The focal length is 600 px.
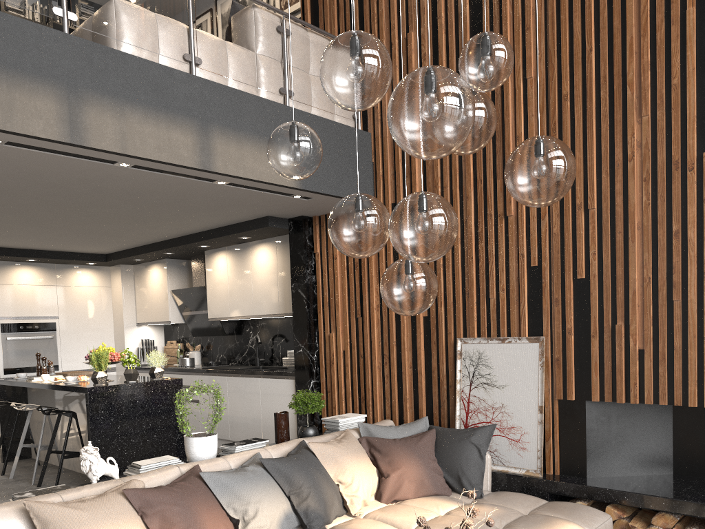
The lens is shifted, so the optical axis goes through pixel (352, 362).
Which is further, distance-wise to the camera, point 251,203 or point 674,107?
point 251,203

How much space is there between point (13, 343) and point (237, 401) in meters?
3.15

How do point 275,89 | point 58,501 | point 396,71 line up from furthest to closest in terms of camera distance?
1. point 396,71
2. point 275,89
3. point 58,501

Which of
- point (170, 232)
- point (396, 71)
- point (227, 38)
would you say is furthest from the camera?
point (170, 232)

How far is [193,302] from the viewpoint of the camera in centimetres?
756

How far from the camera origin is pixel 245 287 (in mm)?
6688

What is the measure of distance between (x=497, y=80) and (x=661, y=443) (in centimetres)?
328

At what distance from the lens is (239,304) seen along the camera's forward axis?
6.77 metres

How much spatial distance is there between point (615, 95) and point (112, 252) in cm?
614

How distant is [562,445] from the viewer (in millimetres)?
4307

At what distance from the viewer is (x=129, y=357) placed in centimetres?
543

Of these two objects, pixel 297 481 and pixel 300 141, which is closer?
pixel 300 141

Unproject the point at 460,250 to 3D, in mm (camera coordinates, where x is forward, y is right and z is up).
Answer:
(4732, 846, 881)

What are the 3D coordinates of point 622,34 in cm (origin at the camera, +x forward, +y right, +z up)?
(384, 172, 209)

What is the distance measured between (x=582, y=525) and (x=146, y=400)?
3759 mm

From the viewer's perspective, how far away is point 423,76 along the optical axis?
1.54 meters

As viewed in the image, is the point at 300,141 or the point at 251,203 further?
the point at 251,203

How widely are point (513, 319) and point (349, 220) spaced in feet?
8.55

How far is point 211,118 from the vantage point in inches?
158

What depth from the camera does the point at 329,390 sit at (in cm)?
580

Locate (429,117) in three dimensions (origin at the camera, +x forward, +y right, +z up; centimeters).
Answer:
(153, 20, 62)

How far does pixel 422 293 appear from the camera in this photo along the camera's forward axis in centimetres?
238

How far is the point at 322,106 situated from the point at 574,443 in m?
3.28
